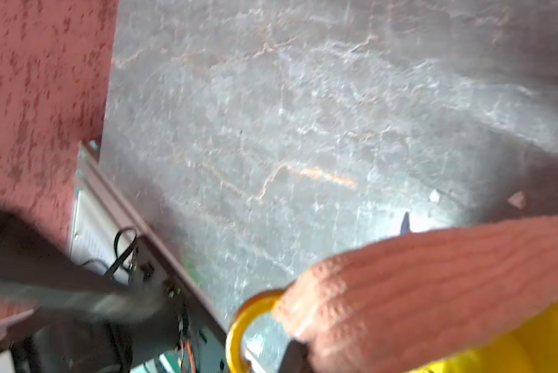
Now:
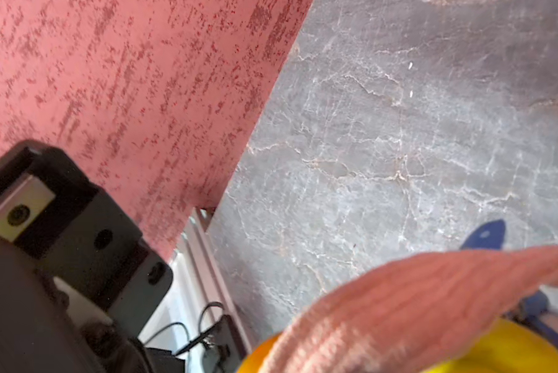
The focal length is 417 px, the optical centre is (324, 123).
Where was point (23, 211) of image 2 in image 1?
moved
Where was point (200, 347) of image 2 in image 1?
[122, 272]
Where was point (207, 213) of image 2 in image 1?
[96, 143]
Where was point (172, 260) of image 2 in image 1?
[75, 200]
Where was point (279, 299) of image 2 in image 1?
[186, 204]
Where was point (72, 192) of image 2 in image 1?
moved
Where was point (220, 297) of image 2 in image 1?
[131, 220]
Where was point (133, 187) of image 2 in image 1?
out of view
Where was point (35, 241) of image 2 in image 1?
moved
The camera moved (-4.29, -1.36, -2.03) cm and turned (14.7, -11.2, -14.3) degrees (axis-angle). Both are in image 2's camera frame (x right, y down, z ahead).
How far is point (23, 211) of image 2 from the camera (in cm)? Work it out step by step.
Match in image 1: it moved, so can't triangulate
Depth ≈ 12.4 cm
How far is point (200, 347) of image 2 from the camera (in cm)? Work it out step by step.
Match in image 1: (122, 272)
Lens distortion: small, but non-square pixels can throw off triangulation
Depth ≈ 53.7 cm
